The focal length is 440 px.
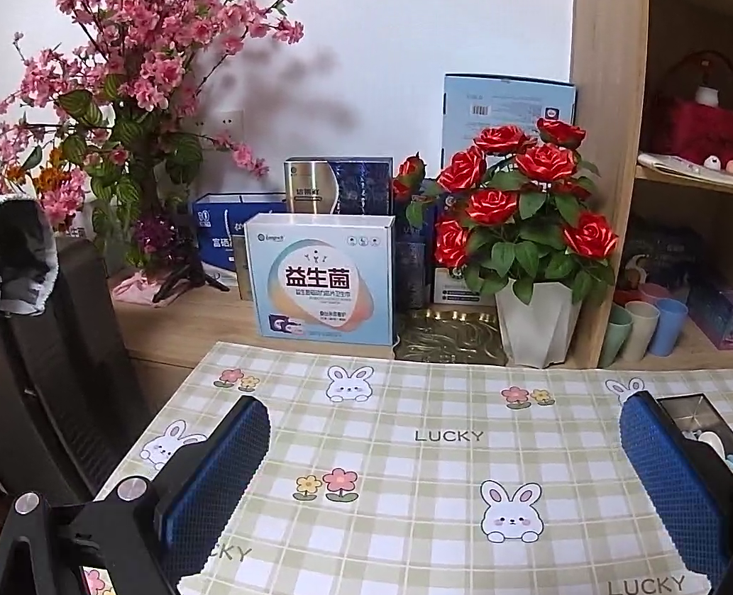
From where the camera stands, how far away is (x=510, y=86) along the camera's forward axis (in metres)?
0.77

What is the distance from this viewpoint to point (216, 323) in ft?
3.08

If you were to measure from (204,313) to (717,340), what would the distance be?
116.5 cm

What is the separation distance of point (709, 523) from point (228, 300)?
105.3cm

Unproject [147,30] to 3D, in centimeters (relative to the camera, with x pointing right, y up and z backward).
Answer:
(-44.9, 49.2, -65.0)

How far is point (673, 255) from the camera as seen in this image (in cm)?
82.1

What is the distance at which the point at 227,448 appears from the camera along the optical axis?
0.312 ft

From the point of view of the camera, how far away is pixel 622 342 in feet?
2.26

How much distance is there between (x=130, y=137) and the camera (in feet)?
2.69

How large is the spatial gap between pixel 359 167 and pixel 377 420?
0.47 meters

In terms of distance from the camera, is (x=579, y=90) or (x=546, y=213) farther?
(x=579, y=90)

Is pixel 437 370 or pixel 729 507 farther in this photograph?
pixel 437 370

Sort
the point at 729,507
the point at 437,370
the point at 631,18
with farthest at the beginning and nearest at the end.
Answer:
the point at 437,370
the point at 631,18
the point at 729,507

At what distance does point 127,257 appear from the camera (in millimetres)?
1009

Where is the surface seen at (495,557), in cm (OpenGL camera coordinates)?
(12.4, -28.0, -39.0)

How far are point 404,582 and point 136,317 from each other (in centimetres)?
86.3

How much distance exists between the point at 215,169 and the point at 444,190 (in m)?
0.69

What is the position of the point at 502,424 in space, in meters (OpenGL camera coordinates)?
(0.189, -0.184, -0.583)

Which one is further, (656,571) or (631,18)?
(631,18)

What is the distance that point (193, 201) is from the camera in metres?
1.02

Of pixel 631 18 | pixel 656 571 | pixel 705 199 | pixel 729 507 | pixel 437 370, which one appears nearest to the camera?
pixel 729 507

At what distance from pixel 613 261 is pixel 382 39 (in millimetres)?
681

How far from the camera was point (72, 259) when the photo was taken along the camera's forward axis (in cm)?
66.0
